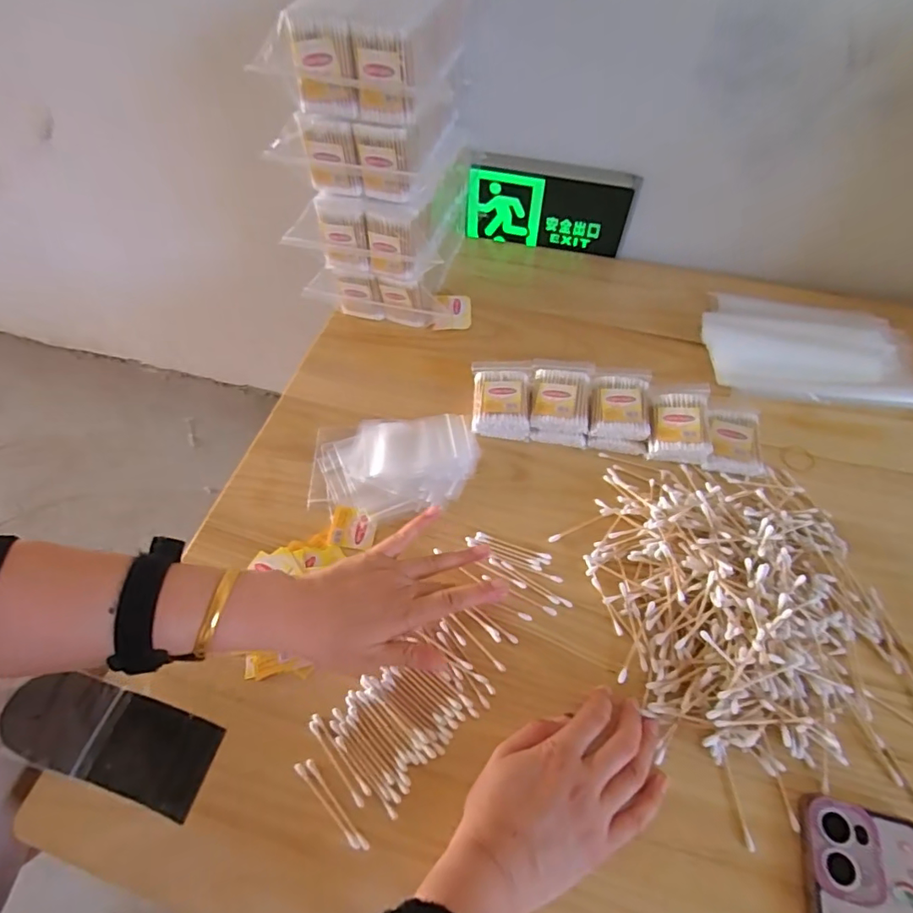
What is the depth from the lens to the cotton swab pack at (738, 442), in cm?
51.7
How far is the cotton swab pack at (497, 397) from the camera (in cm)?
55.8
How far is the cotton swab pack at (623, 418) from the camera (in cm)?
54.5
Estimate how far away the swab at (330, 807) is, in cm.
37.6
